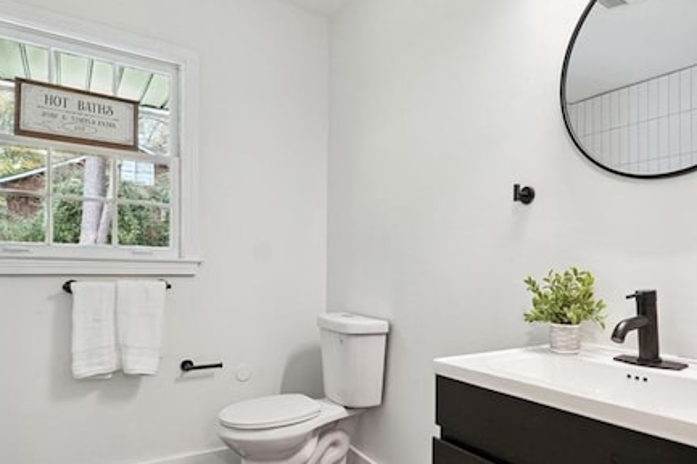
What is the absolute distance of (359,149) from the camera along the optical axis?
253cm

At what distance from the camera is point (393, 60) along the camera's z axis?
230 centimetres

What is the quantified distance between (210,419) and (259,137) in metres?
1.50

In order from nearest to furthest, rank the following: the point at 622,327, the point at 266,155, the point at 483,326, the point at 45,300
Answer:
1. the point at 622,327
2. the point at 483,326
3. the point at 45,300
4. the point at 266,155

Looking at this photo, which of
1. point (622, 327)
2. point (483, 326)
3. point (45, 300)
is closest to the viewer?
point (622, 327)

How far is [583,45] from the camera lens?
1401mm

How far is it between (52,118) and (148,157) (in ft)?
1.29

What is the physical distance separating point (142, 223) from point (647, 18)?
2251mm

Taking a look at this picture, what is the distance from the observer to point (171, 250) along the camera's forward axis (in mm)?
2501

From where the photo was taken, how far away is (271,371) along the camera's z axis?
262 centimetres

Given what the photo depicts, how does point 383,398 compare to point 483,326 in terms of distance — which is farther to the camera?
point 383,398

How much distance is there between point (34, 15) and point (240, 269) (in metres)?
1.37

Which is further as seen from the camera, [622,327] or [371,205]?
[371,205]

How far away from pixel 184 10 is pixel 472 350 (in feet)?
7.08

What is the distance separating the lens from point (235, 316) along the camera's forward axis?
2.57m

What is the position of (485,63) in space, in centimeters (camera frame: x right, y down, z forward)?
(51, -62, 177)

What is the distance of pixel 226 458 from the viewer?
8.11 feet

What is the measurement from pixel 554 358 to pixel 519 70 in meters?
0.99

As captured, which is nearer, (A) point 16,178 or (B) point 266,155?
(A) point 16,178

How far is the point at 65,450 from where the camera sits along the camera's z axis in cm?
220

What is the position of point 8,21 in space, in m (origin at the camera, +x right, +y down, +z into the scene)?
(-1.40, -0.86, 2.26)

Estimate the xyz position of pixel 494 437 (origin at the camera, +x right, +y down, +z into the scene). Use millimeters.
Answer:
(325, 455, 990)

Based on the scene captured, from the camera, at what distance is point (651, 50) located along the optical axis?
1245 mm
